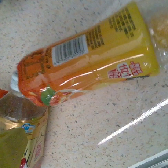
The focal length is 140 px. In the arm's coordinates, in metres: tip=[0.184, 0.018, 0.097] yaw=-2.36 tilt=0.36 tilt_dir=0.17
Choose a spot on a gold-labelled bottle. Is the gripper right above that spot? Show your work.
Gold-labelled bottle: at (21, 120)
Spot straight below the gripper: (117, 92)
Gap right in the picture ≈ -0.099 m
Gap up in the picture ≈ -0.024 m
Picture right, in the arm's axes = (cos(yaw), sin(yaw)) = (cos(-2.36), sin(-2.36)) = (-0.710, -0.704)
Picture up, in the arm's axes = (-sin(yaw), cos(yaw)) = (0.704, -0.710)
Move = gap right · picture right + gap up · picture up = -0.099 · (-0.710, -0.704) + (-0.024) · (0.704, -0.710) = (0.053, 0.087) m
Target = tip + move = (0.184, 0.018) + (0.053, 0.087) = (0.237, 0.105) m
Distance to move = √(0.053² + 0.087²) = 0.102 m
Lined up (within 0.02 m)? 0.102 ≥ 0.02, so no
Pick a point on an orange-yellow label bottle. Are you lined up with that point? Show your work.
Orange-yellow label bottle: at (94, 61)
Spot straight below the gripper: (117, 92)
Gap right in the picture ≈ -0.010 m
Gap up in the picture ≈ 0.044 m
Picture right, in the arm's axes = (cos(yaw), sin(yaw)) = (cos(-2.36), sin(-2.36)) = (-0.710, -0.704)
Picture up, in the arm's axes = (-sin(yaw), cos(yaw)) = (0.704, -0.710)
Move = gap right · picture right + gap up · picture up = -0.010 · (-0.710, -0.704) + 0.044 · (0.704, -0.710) = (0.038, -0.024) m
Target = tip + move = (0.184, 0.018) + (0.038, -0.024) = (0.222, -0.006) m
Distance to move = √(0.038² + (-0.024)²) = 0.045 m
Lined up (within 0.02 m)? 0.045 ≥ 0.02, so no
